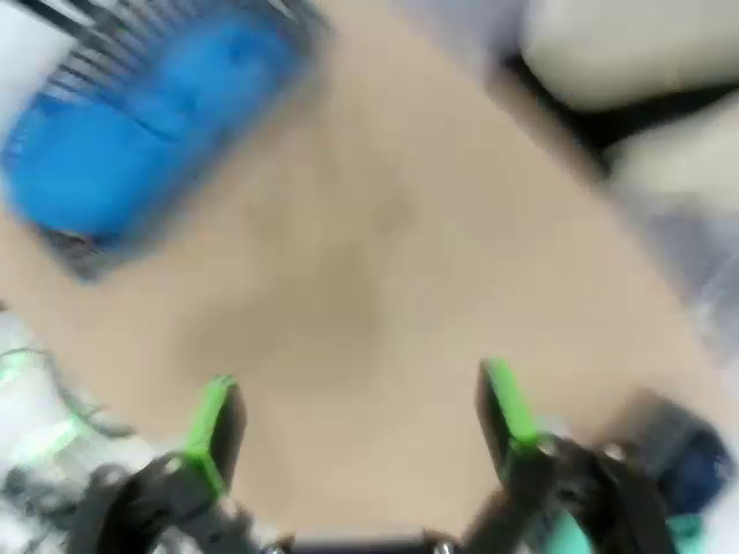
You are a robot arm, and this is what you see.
I want to know how far pixel (597, 428) is from the camera. (in mm) Leave out the unit.
500
I want to know how far pixel (373, 326) is from the camera. (in mm) Leave out the unit.
451
I want to know how far pixel (435, 511) is from the camera. (in mm) Leave out the unit.
512
